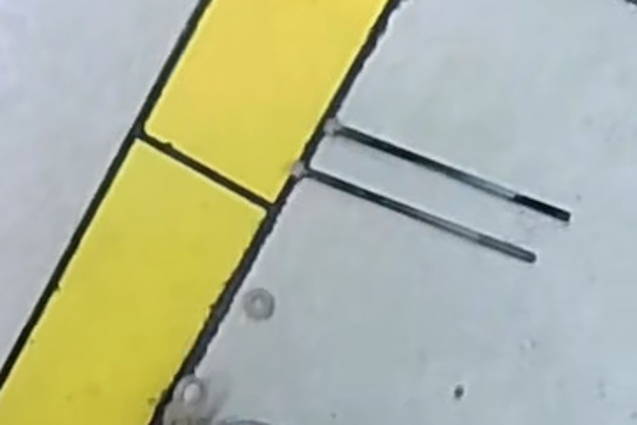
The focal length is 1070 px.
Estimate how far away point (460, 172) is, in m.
0.498
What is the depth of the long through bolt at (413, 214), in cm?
49.9
